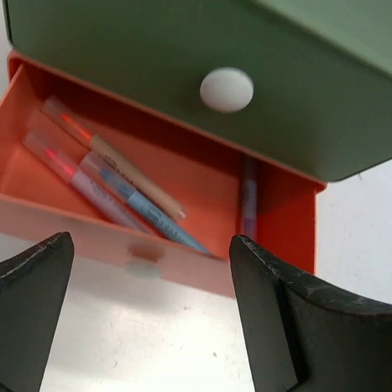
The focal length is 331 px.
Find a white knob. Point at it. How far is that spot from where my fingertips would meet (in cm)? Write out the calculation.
Where the fingertips would meet: at (150, 241), depth ~ 14.9 cm
White knob: at (228, 89), depth ~ 13.1 cm
Ahead = object depth - fingertip depth = 13.1 - 14.9 = -1.8 cm
Right of the fingertips ~ 3.2 cm
Down from the fingertips ~ -6.3 cm
Distance = sqrt(ahead**2 + right**2 + down**2) = sqrt((-1.8)**2 + 3.2**2 + (-6.3)**2) = 7.3 cm
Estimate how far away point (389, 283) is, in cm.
38.8
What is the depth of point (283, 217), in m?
0.219
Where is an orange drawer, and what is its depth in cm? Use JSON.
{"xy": [281, 217], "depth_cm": 22.1}
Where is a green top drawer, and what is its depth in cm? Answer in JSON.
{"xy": [252, 51], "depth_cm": 12.0}
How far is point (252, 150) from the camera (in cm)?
17.5
